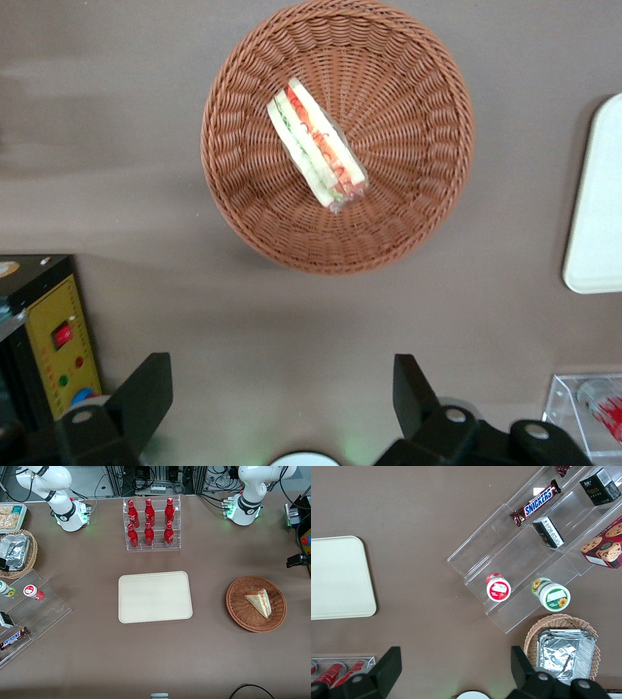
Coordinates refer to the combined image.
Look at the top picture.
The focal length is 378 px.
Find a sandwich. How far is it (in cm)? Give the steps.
Position in the image: (316, 143)
Opposite edges: (291, 160), (339, 129)
Size in the image = √((339 − 291)² + (160 − 129)²) = 57 px
Physical size ≈ 5.5 cm
Distance = focal length × physical size / size in the image = 378 × 5.5 / 57 = 36.5 cm
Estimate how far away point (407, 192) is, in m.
0.47
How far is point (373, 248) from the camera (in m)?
0.46
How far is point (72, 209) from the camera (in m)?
0.48
